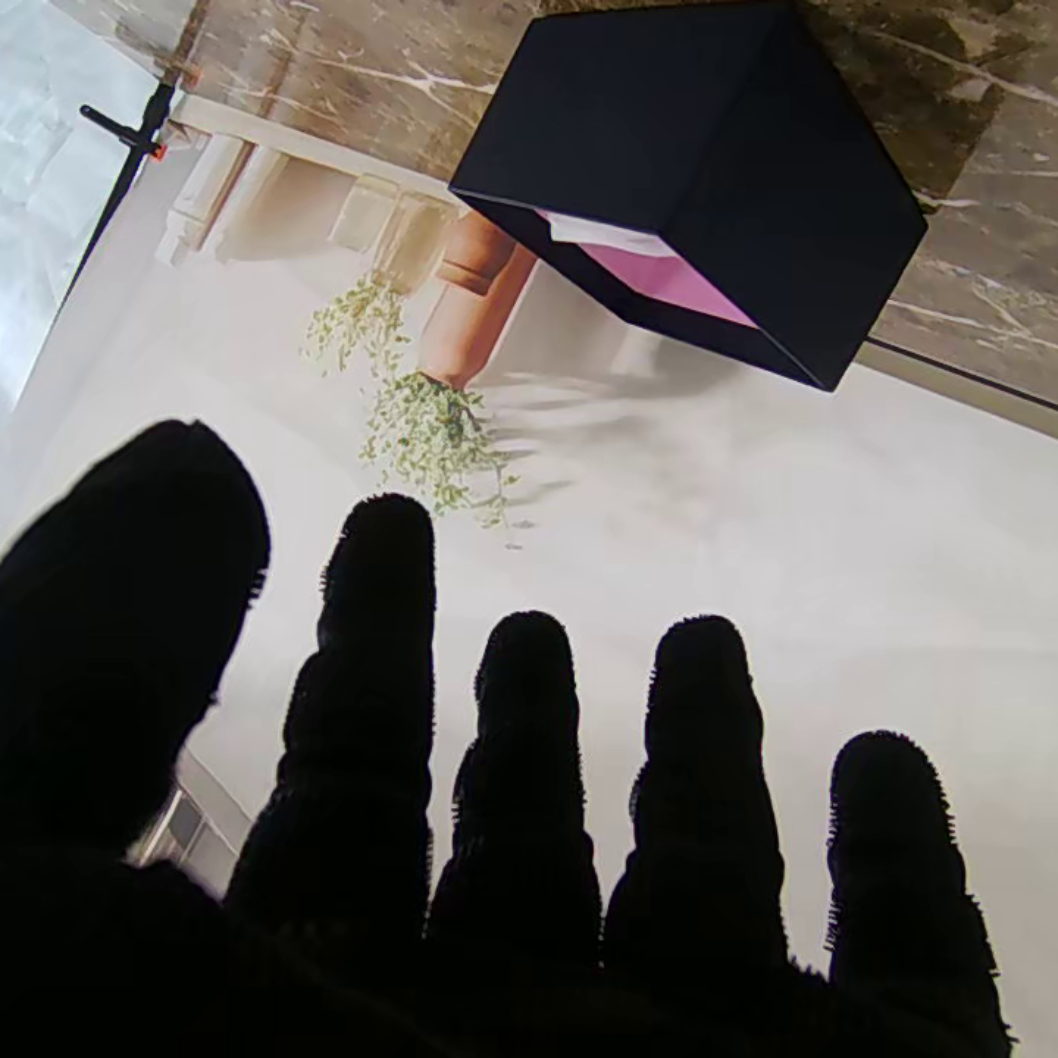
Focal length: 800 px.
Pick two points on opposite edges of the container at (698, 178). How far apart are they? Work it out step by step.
Actual span ≈ 17.3 cm
Edge pixels: (514, 53), (903, 272)
Span in the image = √((903 - 514)² + (272 - 53)²) = 446 px
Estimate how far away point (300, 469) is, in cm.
83.5
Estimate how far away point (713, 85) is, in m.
0.24
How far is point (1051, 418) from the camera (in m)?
0.47
